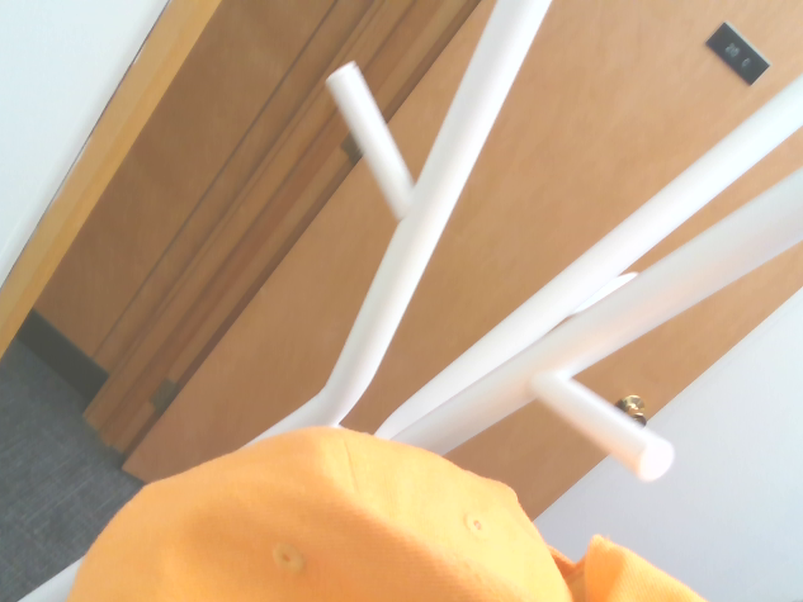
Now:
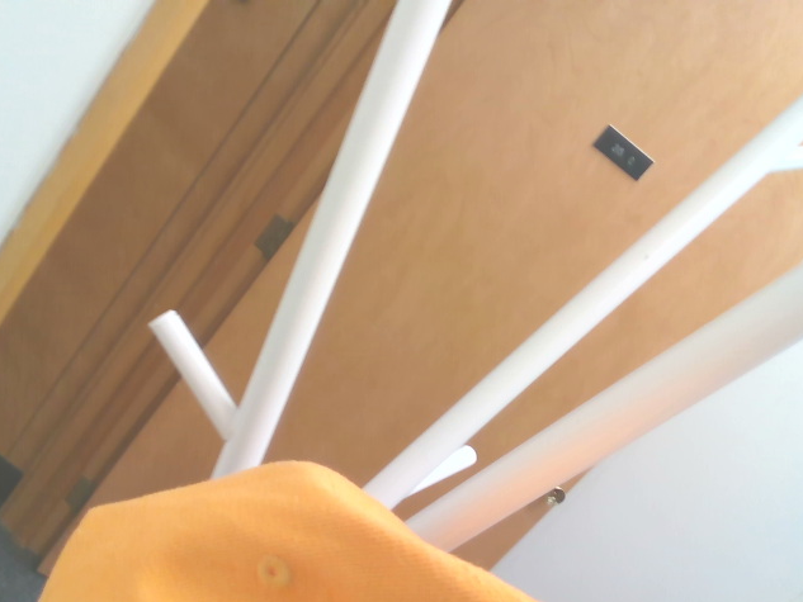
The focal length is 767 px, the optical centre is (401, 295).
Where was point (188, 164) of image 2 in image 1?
[275, 62]
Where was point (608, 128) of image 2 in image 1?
[723, 25]
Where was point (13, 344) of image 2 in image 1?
[101, 245]
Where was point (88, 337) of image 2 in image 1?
[173, 241]
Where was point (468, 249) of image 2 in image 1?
[563, 156]
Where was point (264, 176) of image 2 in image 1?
hidden
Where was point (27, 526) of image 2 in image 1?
[113, 425]
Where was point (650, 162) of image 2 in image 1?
[766, 65]
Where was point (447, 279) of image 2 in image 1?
[538, 189]
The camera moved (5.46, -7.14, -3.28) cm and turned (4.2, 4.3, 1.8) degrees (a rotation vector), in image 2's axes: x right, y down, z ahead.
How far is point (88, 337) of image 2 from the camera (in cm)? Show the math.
Same point in image 1: (173, 241)
Lens distortion: small
Corrected for the turn = (173, 241) rotated by (-4.2, -4.3, -1.8) degrees = (109, 305)
Disparity in y = 305 - 337 = -32 px
Pixels from centre = 305 - 295 = 10 px
Depth = (focal length * move down - pixels from centre * move ahead) / disparity = (767 * (-7.14) - 10 * (-3.28)) / (-32) = (-5476.38 - (-32.8)) / (-32) = -5443.58 / (-32) = 170.1 cm
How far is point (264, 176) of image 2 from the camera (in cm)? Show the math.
Same point in image 1: hidden, so can't triangulate
Depth by eye: about 154.1 cm
